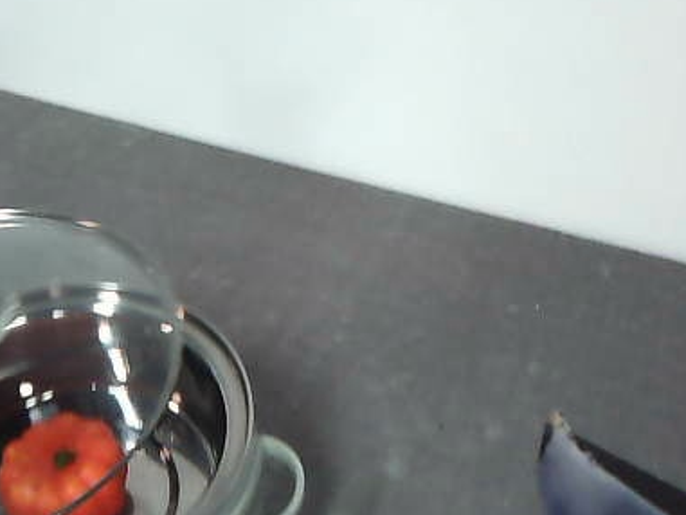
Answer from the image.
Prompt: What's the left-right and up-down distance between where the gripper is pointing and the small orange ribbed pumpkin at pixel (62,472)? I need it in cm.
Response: left by 11.9, down by 21.2

